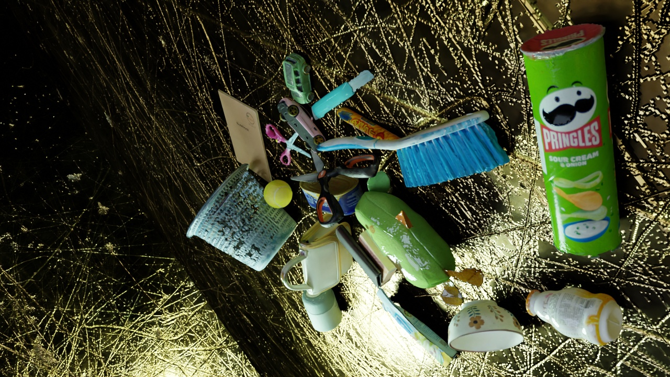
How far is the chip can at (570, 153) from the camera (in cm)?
49.0
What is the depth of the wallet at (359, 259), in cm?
91.5
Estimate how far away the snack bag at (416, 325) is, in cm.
96.7
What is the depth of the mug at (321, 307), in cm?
125.5
